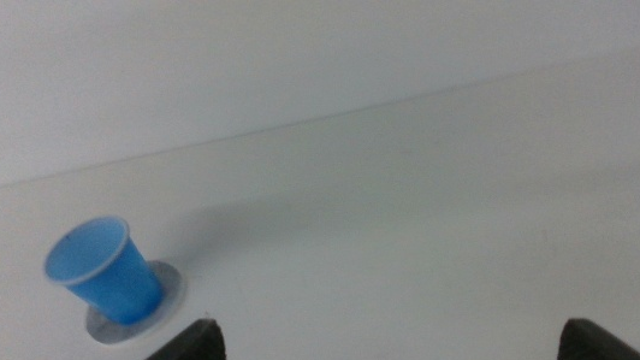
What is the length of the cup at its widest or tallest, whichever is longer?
92 millimeters.
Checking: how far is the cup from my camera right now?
Depth: 441 millimeters.
